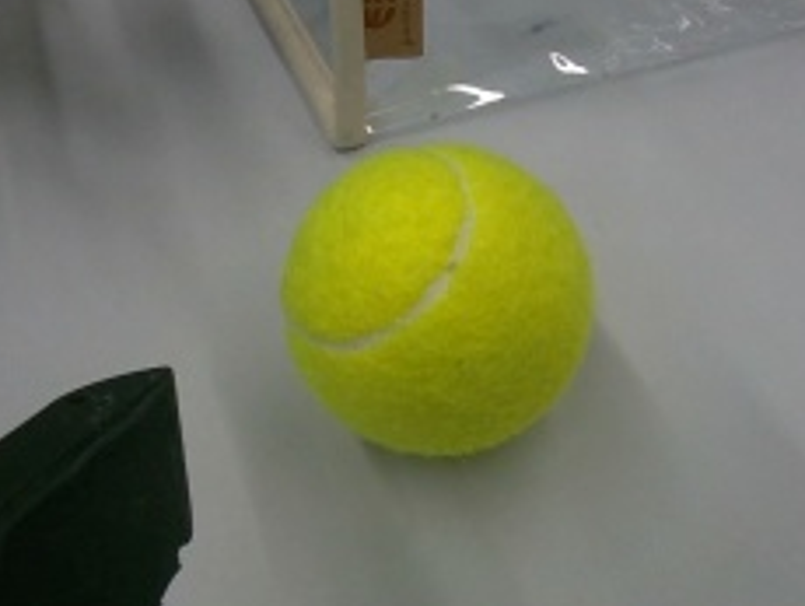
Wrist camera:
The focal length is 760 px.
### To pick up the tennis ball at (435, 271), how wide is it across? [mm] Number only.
61

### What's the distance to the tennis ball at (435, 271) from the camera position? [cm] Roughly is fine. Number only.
14

